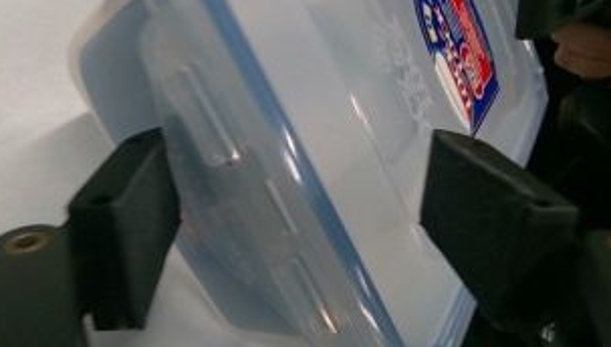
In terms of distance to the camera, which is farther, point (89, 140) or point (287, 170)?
point (89, 140)

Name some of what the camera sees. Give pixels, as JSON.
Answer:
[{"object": "lidded container", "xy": [329, 132]}]

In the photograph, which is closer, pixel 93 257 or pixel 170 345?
pixel 93 257

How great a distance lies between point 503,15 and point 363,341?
208 millimetres

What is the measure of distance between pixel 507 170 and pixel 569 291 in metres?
0.024

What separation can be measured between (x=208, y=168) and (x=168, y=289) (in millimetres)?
65

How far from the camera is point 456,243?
0.320 feet

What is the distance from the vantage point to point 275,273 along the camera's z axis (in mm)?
96

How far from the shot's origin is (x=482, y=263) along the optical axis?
0.089 meters

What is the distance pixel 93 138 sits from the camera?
0.145 m

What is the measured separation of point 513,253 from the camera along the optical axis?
0.261 feet

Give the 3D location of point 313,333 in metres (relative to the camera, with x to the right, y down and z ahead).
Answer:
(0.002, 0.036, 0.098)

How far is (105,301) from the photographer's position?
0.074 metres

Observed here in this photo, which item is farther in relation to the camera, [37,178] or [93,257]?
[37,178]

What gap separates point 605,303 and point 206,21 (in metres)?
0.077

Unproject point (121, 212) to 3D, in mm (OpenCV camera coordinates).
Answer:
(-30, 6, 70)

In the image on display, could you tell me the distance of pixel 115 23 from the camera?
0.305ft

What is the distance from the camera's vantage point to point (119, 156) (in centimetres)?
8.7
